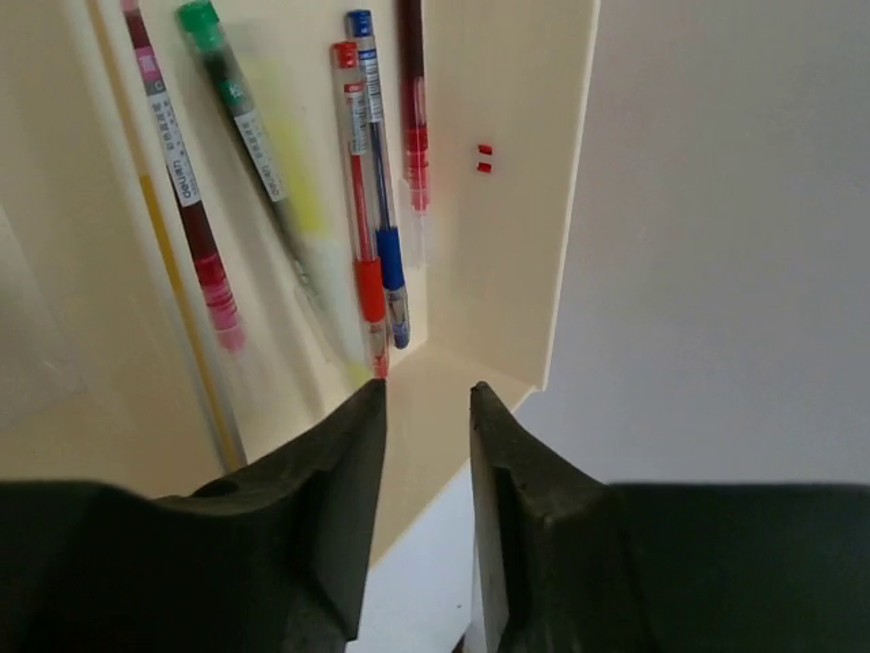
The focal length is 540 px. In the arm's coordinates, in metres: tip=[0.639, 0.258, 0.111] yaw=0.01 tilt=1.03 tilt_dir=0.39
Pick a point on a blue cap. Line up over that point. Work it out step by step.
Blue cap: pixel (360, 27)
Going straight down, the gripper lands at: (242, 312)
Error right in the image ≈ 0.064 m
Error up in the image ≈ 0.086 m
Image right, in the arm's axes = (cos(yaw), sin(yaw)) = (cos(0.01), sin(0.01)) = (1.000, 0.010)
Image up, in the arm's axes = (-sin(yaw), cos(yaw)) = (-0.010, 1.000)
Move = error right · image right + error up · image up = 0.064 · (1.000, 0.010) + 0.086 · (-0.010, 1.000) = (0.063, 0.087) m
Goal = tip + move = (0.639, 0.258) + (0.063, 0.087) = (0.702, 0.345) m
Length of the move = √(0.063² + 0.087²) = 0.107 m
Lined up before the move (within 0.02 m)? 0.107 ≥ 0.02, so no
